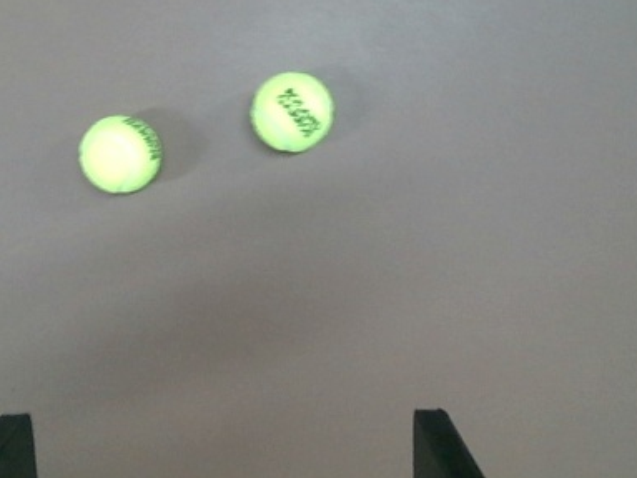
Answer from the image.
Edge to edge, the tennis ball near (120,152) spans 7 centimeters.
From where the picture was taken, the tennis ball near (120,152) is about 54 centimeters away.
